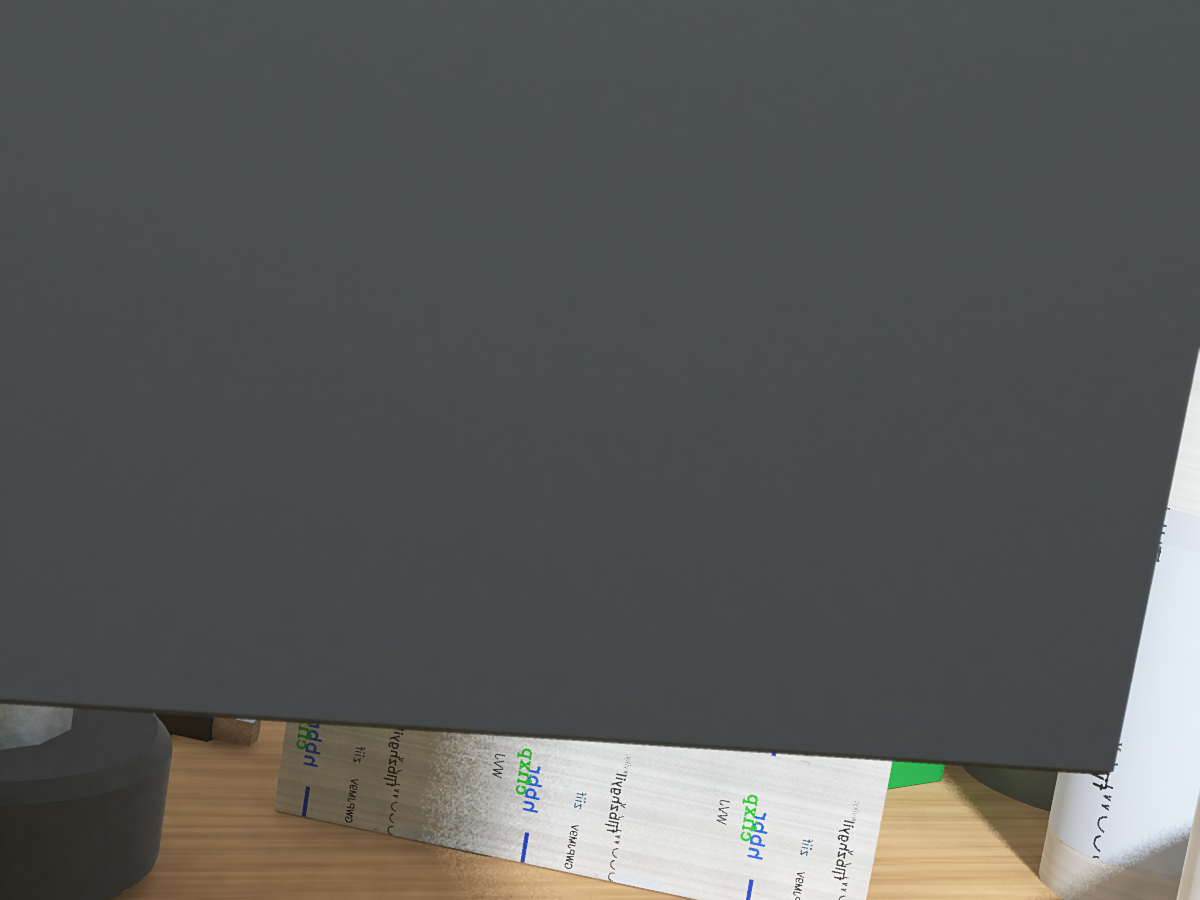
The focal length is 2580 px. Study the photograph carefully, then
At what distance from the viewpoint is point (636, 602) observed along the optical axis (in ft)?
1.201

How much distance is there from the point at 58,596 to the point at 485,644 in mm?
59

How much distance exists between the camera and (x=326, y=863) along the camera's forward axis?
655 mm

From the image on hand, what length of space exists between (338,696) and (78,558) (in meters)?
0.041

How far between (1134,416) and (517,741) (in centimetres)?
31.7

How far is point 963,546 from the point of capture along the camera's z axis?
0.379 meters

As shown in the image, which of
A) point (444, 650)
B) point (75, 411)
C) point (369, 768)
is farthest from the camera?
point (369, 768)

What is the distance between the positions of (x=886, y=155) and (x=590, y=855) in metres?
0.347

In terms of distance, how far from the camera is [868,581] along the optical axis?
1.233ft

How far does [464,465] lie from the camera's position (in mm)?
354

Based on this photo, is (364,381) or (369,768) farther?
(369,768)

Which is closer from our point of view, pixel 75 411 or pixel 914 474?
pixel 75 411

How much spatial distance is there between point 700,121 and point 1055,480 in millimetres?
78

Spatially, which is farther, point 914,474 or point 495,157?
point 914,474

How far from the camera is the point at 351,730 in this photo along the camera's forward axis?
67.9 centimetres

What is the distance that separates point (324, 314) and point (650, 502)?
5.4cm

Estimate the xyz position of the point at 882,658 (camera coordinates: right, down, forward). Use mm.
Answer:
(42, 31, 379)

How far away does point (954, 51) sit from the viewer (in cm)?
36.2

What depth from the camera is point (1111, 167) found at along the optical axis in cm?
37.3

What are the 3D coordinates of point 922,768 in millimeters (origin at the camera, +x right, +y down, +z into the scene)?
(101, 99, 806)

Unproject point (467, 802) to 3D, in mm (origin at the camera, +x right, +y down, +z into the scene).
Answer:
(-35, 92, 677)

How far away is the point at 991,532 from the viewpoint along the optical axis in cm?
38.0

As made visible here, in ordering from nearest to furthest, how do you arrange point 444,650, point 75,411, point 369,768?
point 75,411
point 444,650
point 369,768
